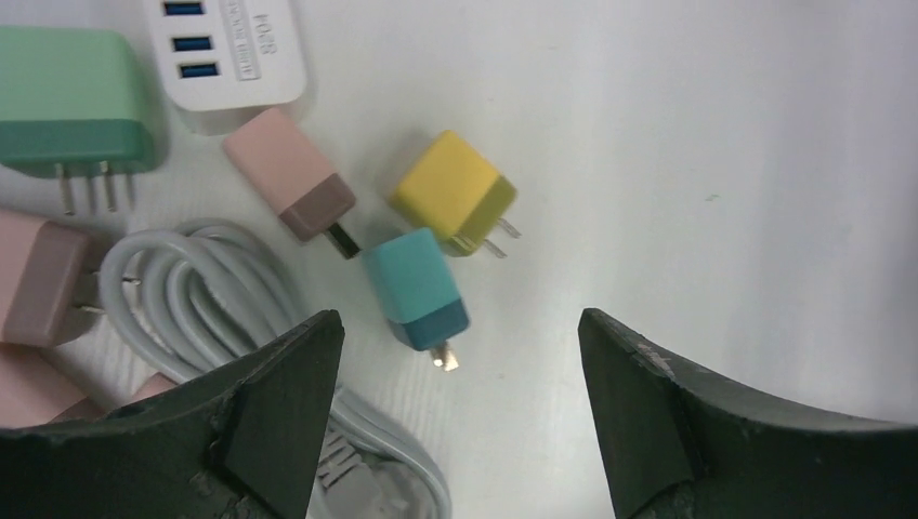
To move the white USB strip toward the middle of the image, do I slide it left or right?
right
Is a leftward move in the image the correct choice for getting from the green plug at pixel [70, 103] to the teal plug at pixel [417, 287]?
no
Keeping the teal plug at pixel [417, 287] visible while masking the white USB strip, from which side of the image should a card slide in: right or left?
left
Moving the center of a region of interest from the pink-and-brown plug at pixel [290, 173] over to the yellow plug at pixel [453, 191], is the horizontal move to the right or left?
right
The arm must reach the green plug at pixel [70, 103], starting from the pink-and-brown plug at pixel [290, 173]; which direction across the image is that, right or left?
left
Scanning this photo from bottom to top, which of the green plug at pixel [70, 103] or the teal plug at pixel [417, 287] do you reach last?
the green plug
